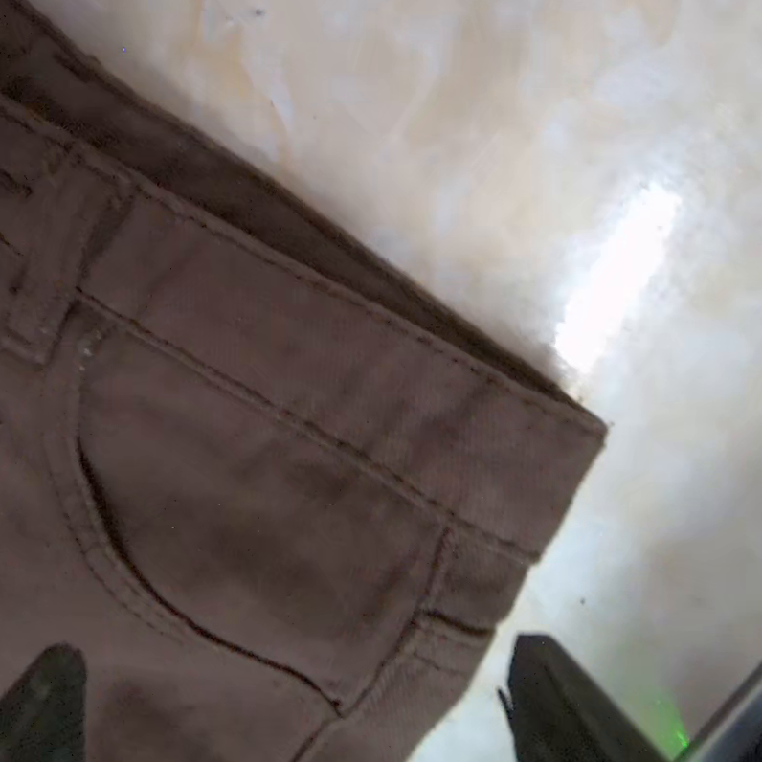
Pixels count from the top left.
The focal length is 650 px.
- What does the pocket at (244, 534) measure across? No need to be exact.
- 7 centimetres
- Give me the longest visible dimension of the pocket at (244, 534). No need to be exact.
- 11 centimetres
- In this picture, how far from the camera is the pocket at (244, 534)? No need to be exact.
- 17 centimetres
